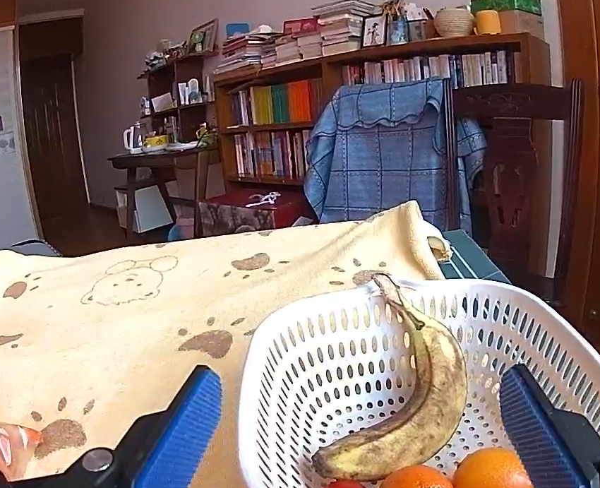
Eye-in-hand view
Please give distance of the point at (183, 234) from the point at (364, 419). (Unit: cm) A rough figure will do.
264
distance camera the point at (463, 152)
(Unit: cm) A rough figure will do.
119
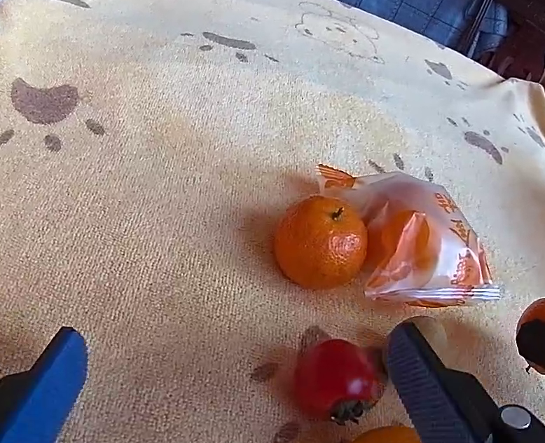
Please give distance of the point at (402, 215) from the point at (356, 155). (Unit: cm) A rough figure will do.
11
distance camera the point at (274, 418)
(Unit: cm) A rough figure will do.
14
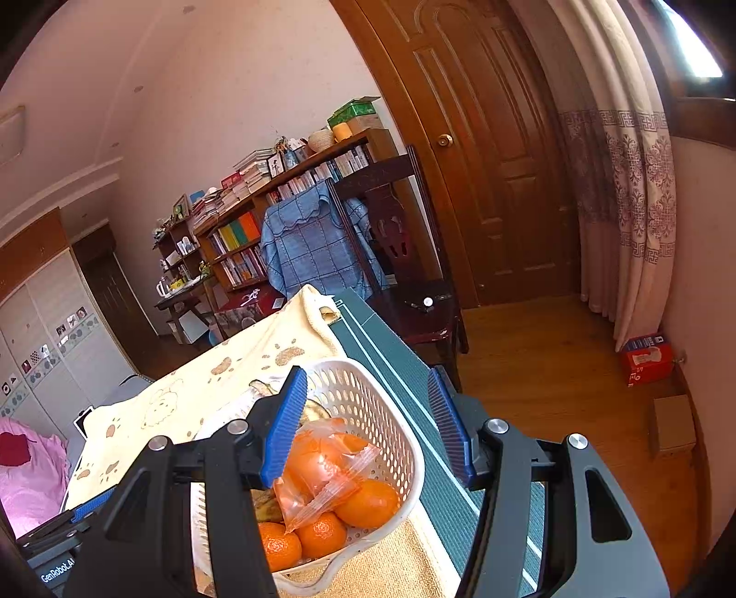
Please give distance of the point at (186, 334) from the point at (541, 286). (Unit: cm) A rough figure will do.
344
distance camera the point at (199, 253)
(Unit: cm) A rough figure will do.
244
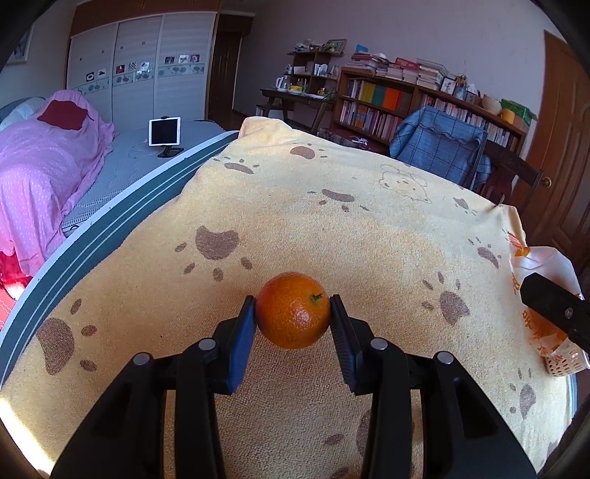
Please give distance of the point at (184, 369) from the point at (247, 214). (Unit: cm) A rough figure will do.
18
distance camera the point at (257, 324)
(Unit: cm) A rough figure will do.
11
